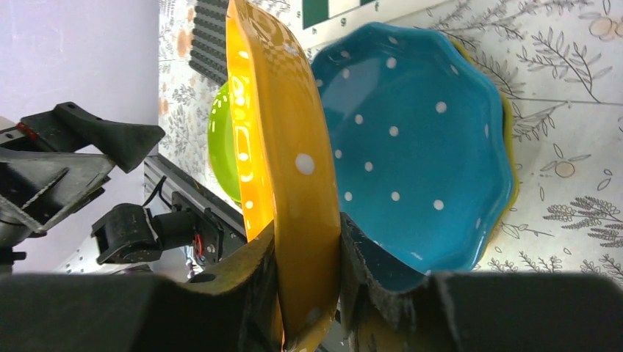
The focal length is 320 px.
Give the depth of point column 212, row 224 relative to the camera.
Approx. 0.51 m.
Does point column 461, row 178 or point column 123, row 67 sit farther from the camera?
Point column 123, row 67.
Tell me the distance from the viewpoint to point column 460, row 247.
Approx. 0.19 m.
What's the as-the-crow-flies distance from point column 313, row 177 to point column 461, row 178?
Approx. 0.13 m.
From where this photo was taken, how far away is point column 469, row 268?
Approx. 0.18 m.
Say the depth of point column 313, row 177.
Approx. 0.10 m.
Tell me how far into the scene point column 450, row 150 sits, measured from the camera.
Approx. 0.20 m.
